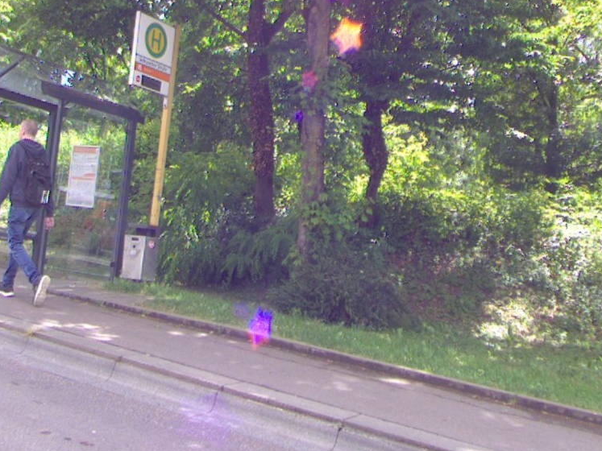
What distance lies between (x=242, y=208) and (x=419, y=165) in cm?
491

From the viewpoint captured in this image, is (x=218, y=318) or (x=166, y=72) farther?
(x=166, y=72)

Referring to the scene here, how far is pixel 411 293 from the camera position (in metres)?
12.5

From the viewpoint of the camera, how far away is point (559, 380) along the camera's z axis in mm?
7820

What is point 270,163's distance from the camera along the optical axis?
14.4 metres

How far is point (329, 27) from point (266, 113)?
4109mm

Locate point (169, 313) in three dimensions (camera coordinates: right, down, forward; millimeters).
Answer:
(-1415, 912, 8535)

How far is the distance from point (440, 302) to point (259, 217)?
4.08m

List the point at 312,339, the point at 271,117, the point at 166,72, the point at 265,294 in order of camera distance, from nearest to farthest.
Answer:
the point at 312,339, the point at 166,72, the point at 265,294, the point at 271,117

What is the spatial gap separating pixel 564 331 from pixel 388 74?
15.8 feet

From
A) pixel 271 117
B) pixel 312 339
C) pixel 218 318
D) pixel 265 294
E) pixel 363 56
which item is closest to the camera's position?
pixel 312 339

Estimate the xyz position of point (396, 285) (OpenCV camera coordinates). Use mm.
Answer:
(1491, 905, 12547)

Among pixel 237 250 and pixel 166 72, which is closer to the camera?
pixel 166 72

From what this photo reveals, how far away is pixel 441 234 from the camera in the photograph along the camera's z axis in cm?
1415

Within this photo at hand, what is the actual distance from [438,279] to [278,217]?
11.0ft

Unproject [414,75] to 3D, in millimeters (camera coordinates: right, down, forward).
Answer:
(1936, -2475, 13592)

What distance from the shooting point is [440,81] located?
14209mm

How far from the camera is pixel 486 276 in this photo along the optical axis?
12.8 meters

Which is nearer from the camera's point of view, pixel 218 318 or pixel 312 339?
pixel 312 339

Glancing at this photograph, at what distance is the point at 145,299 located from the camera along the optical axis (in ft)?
31.2

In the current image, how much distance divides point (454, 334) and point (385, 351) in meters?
3.24

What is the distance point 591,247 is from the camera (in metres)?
13.3

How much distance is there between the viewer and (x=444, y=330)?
11.1 metres
